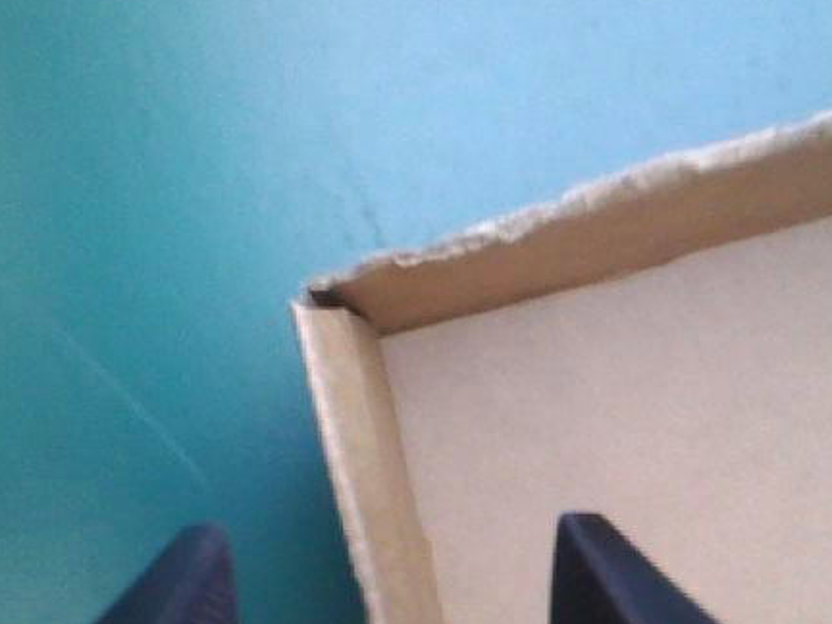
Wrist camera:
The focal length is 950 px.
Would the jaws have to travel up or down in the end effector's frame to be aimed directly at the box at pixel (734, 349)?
down
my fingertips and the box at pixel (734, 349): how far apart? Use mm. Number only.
176
